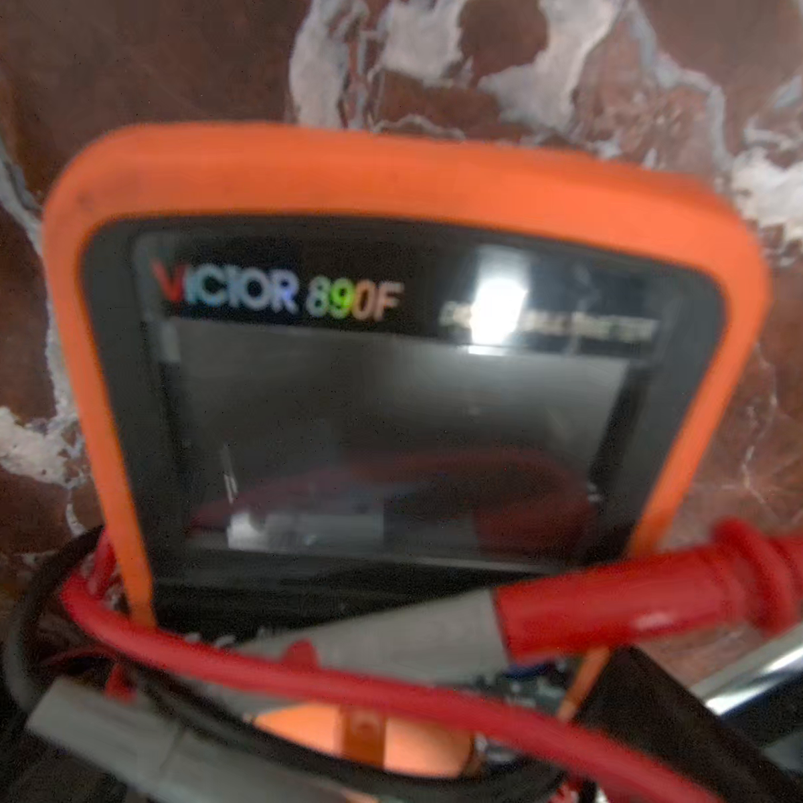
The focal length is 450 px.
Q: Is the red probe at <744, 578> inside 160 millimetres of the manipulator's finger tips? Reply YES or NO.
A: YES
